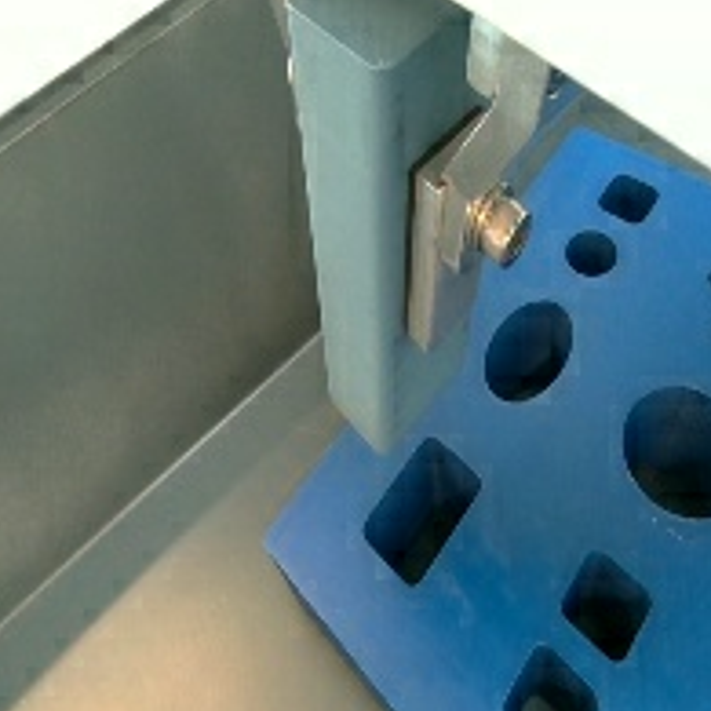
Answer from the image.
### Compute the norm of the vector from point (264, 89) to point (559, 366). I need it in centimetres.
roughly 17.7 centimetres

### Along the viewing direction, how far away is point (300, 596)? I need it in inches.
Roughly 8.6 inches from the viewpoint.

